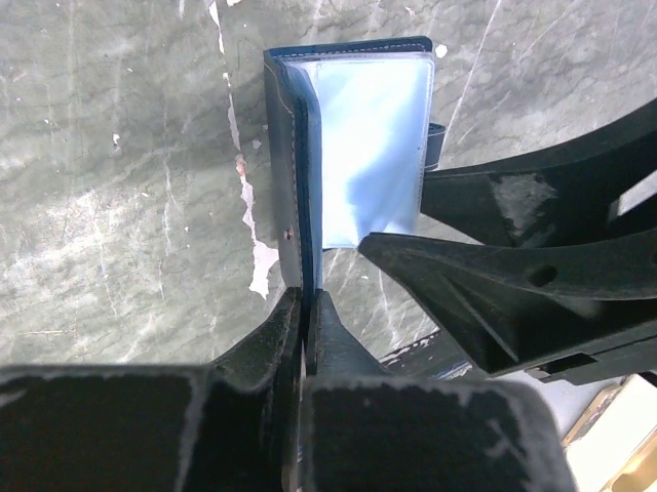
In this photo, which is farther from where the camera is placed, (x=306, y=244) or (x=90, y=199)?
(x=90, y=199)

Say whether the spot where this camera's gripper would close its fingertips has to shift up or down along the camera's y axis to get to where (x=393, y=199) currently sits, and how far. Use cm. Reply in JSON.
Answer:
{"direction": "up", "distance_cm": 4.2}

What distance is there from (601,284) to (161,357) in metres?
0.21

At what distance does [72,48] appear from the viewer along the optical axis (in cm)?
13.9

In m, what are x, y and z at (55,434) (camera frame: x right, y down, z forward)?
(-0.021, 0.014, 0.031)

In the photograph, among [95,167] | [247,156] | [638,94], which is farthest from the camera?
[638,94]

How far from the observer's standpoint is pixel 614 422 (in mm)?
791

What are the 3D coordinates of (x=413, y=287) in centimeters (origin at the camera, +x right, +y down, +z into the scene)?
(3.8, 1.7, 17.7)

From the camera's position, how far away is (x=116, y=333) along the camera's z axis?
20.2 cm

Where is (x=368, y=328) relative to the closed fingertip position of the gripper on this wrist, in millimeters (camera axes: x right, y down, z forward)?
(29, 41, 151)

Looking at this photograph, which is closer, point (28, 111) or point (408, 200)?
point (28, 111)

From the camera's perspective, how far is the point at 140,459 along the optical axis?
3.0cm

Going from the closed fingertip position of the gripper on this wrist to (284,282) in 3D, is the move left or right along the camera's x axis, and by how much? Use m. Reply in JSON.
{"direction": "left", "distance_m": 0.025}

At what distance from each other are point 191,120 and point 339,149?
0.06m

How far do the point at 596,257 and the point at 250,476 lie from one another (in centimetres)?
11.2

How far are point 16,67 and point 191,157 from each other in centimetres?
6.5

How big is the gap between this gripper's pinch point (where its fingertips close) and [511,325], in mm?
74

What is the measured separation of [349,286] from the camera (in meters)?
0.27

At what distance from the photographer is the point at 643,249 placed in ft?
0.35

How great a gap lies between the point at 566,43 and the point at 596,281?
0.699 feet

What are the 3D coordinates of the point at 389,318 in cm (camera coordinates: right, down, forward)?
(4.7, 5.3, 30.6)

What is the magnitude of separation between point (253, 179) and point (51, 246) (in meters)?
0.09

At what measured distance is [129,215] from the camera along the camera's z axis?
0.18m

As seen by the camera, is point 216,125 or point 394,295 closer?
point 216,125

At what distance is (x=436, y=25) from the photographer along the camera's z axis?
0.666 ft

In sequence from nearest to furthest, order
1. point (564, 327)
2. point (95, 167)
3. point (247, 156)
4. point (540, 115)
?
1. point (564, 327)
2. point (95, 167)
3. point (247, 156)
4. point (540, 115)

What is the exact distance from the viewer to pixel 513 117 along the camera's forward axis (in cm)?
26.3
